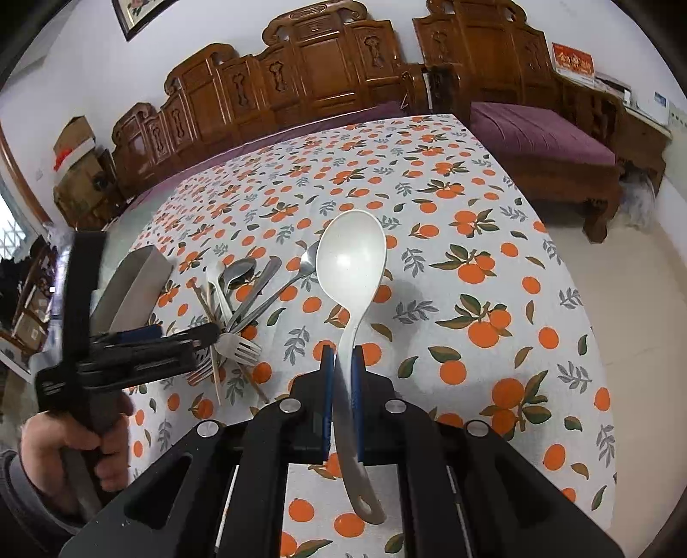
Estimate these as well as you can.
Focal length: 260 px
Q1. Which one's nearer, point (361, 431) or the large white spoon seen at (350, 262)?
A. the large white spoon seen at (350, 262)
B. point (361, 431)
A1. B. point (361, 431)

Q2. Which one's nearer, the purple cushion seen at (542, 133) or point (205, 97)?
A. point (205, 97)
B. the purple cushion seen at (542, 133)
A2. B. the purple cushion seen at (542, 133)

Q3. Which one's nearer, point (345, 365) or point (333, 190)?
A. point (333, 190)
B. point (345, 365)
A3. B. point (345, 365)

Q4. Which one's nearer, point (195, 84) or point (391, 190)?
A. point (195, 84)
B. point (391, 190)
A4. B. point (391, 190)

